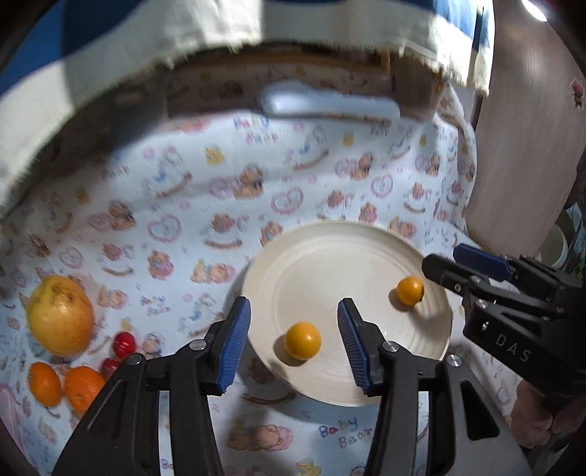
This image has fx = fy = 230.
<question>Relative to the camera, is point (129, 205) farther off than point (297, 69)?</question>
<answer>no</answer>
<question>Give an estimate of the distance between the small orange fruit located at (302, 340) and point (424, 84).</question>
<answer>33.1 centimetres</answer>
<question>Taking 34 centimetres as the threshold, is the small orange fruit located at (302, 340) beyond it from the camera?</question>
<answer>no</answer>
<question>Between point (293, 175) and point (285, 402), what's closest to the camera?</question>
<answer>point (285, 402)</answer>
<question>I'd like the distance from the camera to point (267, 156).</question>
<answer>19.0 centimetres</answer>
<question>For point (424, 84) and point (286, 352), which is farther from the camera?</question>
<answer>point (424, 84)</answer>
<question>Estimate how far point (129, 205) lies from point (286, 352) in the physical scene.</question>
<answer>18.7 centimetres</answer>
<question>How far apart are point (297, 69) and point (285, 402) in real space, point to point?</question>
<answer>38.3 centimetres</answer>
